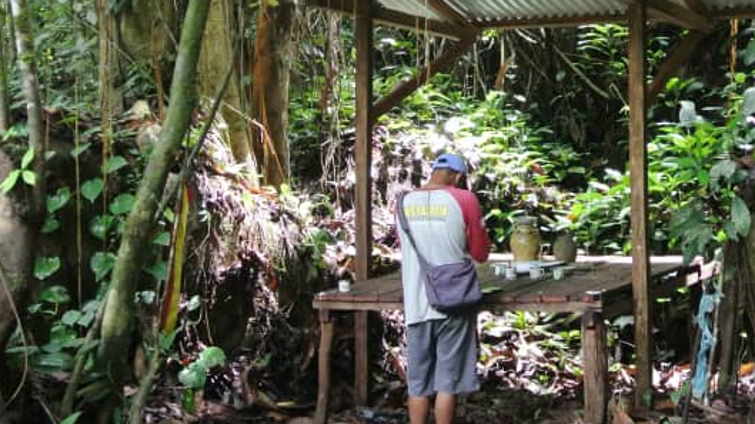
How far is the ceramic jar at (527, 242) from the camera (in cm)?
693.4
